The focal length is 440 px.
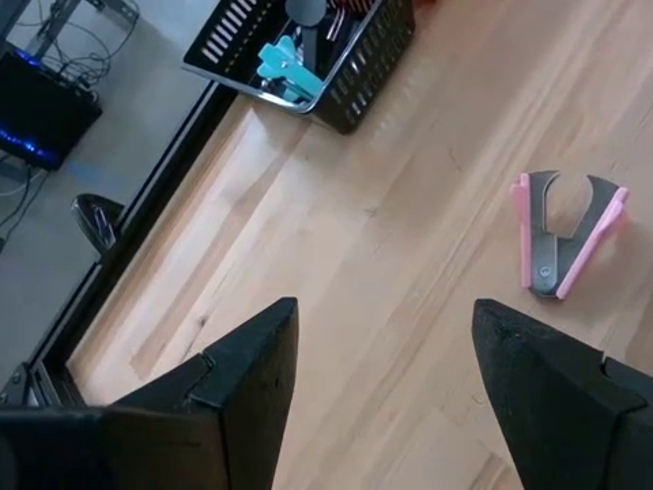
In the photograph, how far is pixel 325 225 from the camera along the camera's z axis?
11.24 inches

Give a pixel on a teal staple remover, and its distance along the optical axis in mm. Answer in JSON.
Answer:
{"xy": [287, 67], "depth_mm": 300}

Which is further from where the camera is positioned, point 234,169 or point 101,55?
point 101,55

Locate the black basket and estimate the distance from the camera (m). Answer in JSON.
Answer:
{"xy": [357, 82], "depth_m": 0.270}

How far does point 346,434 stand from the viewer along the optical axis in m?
0.232

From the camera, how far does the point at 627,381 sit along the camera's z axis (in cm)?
6.3

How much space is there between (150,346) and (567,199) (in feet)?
0.974

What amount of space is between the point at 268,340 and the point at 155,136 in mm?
2132

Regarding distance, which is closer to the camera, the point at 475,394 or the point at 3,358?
the point at 475,394

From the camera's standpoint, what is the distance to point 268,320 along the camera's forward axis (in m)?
0.091

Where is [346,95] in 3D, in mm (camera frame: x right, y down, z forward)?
(12, -90, 269)

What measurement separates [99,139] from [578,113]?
2.473 meters

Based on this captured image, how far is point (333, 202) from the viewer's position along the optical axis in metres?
0.288

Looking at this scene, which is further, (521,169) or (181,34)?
(181,34)

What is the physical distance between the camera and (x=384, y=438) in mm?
220

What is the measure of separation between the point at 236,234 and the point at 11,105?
8.111 ft

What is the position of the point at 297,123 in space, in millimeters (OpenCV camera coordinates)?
(-21, -91, 331)

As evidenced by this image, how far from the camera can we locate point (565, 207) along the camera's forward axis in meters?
0.211

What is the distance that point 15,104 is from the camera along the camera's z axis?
2.206 meters

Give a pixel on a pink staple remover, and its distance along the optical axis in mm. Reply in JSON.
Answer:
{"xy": [566, 232], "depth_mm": 206}
